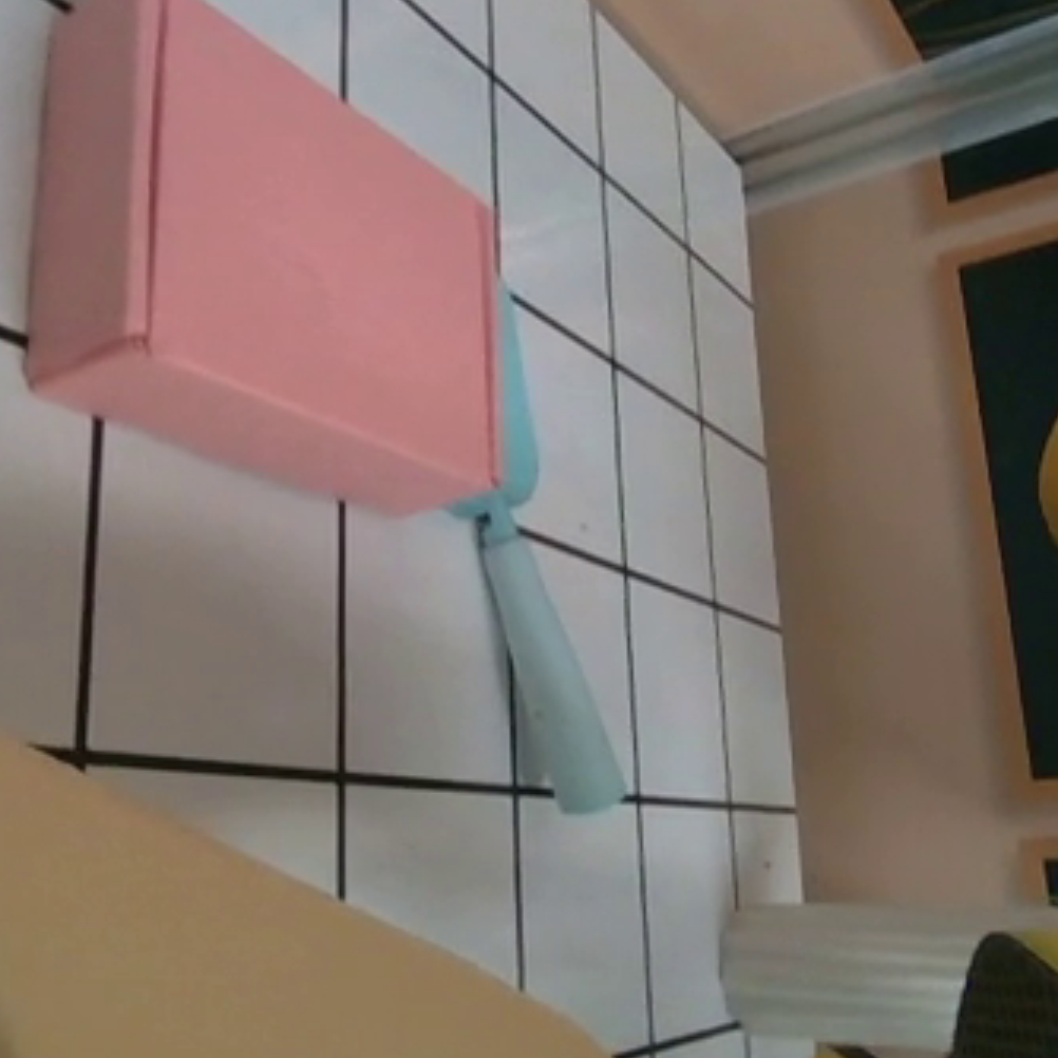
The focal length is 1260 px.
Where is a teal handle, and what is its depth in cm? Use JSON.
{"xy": [568, 752], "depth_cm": 45.1}
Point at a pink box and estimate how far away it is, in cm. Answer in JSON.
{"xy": [258, 286], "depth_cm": 32.1}
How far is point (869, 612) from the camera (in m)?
0.743
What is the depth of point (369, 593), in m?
0.406
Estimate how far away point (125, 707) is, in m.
0.317
